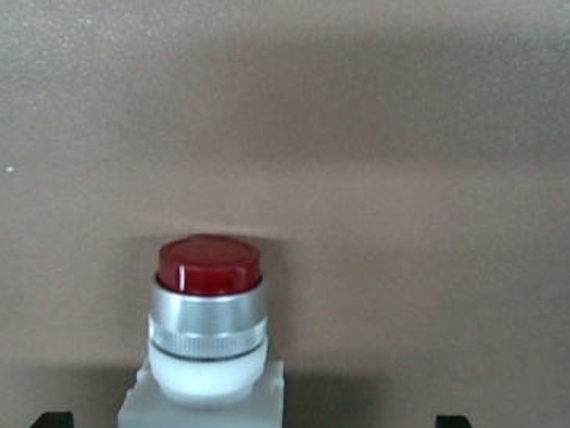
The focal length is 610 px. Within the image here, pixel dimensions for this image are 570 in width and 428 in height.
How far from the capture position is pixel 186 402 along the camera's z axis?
0.139 m

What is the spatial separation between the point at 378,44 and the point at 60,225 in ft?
0.294

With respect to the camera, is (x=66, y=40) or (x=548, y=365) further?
(x=548, y=365)

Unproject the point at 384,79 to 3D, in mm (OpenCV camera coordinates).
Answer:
(24, -32, 145)

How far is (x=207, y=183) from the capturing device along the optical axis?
15.1cm

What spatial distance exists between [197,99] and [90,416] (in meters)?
0.092

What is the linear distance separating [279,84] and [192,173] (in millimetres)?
30

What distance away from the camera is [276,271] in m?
0.158

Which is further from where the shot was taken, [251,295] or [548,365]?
[548,365]

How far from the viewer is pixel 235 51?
0.143 m

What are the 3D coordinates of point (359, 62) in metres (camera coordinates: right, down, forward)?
(0.018, -0.036, 0.144)

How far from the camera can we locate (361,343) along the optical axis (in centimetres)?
16.3

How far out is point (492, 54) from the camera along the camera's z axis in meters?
0.144

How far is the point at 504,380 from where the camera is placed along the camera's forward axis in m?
0.167

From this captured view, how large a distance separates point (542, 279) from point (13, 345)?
0.462 feet

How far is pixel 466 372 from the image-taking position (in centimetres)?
16.6

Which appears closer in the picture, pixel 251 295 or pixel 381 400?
pixel 251 295

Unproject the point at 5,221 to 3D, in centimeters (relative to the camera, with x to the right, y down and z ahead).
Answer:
(-7.0, 0.2, 15.3)

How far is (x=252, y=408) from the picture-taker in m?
0.142

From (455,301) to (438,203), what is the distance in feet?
0.090

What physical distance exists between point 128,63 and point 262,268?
0.060 metres
